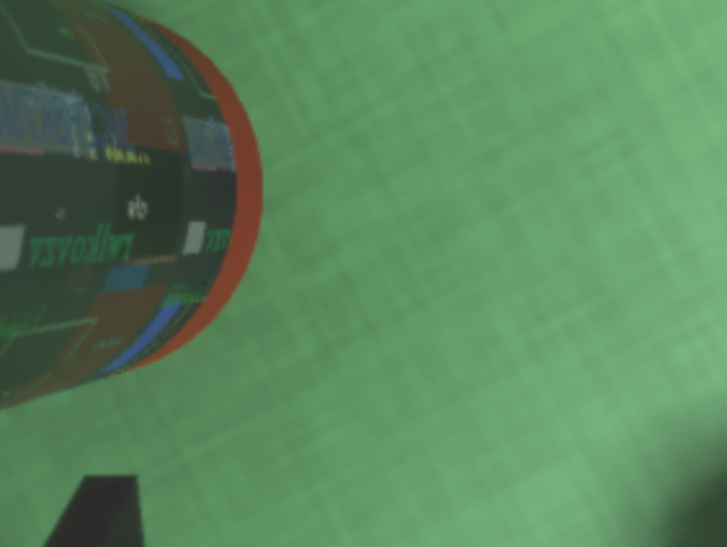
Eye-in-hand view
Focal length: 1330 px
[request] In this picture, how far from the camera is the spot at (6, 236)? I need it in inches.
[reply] about 5.9 in
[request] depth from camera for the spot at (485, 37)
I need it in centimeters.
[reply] about 22.9 cm
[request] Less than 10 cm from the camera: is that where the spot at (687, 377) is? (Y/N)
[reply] N
